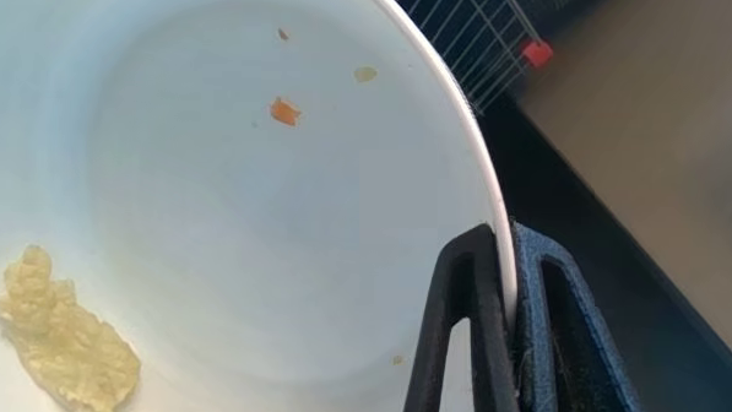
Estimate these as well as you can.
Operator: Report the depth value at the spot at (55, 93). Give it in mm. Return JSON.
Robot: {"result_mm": 168}
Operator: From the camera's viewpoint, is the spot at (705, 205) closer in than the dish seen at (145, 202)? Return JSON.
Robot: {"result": false}
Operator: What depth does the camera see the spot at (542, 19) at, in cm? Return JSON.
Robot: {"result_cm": 101.6}
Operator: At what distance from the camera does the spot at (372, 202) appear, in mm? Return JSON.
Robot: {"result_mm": 159}
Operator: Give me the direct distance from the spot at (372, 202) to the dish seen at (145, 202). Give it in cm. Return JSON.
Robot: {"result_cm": 5.2}
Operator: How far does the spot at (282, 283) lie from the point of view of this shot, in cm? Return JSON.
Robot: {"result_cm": 17.4}
